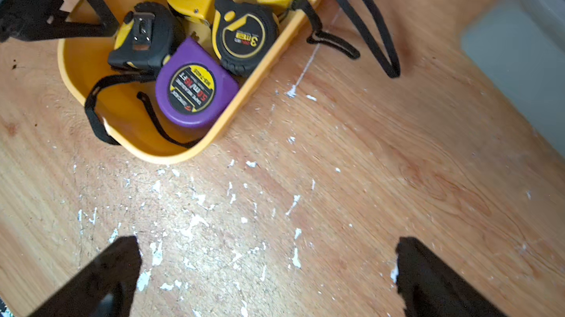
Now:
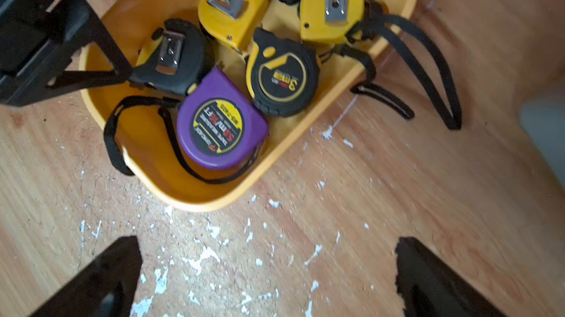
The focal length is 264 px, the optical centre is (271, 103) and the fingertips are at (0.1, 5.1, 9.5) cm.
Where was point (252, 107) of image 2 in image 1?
[221, 68]
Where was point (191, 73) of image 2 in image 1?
[163, 46]
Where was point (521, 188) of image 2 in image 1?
[474, 110]
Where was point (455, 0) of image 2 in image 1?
out of view
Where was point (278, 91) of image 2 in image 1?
[241, 49]
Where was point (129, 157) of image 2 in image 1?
[110, 126]
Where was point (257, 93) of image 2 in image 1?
[223, 54]
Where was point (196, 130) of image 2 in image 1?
[173, 94]
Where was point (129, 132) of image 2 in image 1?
[109, 107]
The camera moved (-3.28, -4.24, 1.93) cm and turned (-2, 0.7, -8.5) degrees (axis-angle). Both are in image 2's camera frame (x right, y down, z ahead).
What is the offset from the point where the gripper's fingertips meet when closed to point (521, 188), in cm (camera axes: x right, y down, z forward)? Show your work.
Match in image 1: (474, 110)
Lens distortion: small, but non-square pixels can throw off triangulation
Estimated depth ~ 22.4 cm
Right of the camera ~ 21.2 cm
Down from the camera ~ 6.7 cm
Offset = (right, down, depth) - fingertips = (21.2, 6.7, 22.4) - (0.1, 5.1, 9.5) = (21.1, 1.6, 12.9) cm
Between the fingers? no
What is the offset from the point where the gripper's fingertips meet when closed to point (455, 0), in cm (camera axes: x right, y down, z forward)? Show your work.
Match in image 1: out of view, so can't triangulate
Estimated depth ~ 24.5 cm
Right of the camera ~ 17.1 cm
Down from the camera ~ -8.9 cm
Offset = (right, down, depth) - fingertips = (17.1, -8.9, 24.5) - (0.1, 5.1, 9.5) = (17.0, -14.0, 15.0) cm
Between the fingers? no
